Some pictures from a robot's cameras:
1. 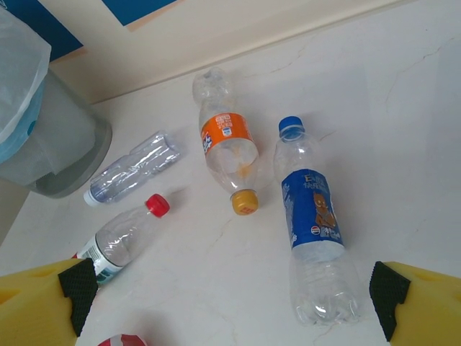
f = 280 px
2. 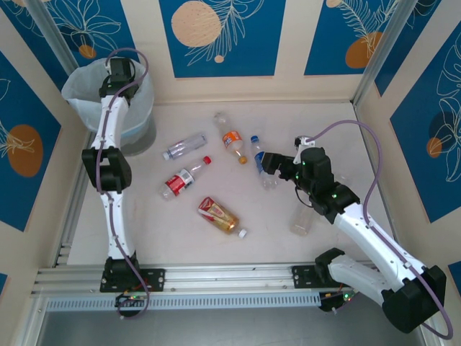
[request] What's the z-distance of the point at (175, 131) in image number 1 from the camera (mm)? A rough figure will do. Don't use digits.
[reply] Five hundred twenty-four millimetres
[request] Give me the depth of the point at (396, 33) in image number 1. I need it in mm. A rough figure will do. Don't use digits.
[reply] Three hundred ninety-eight millimetres
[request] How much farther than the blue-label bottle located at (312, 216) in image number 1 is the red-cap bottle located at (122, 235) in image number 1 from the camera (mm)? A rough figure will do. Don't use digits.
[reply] One hundred twenty-nine millimetres
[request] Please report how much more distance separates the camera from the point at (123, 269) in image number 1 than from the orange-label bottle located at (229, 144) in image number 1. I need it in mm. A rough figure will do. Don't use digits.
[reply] Sixty-three millimetres
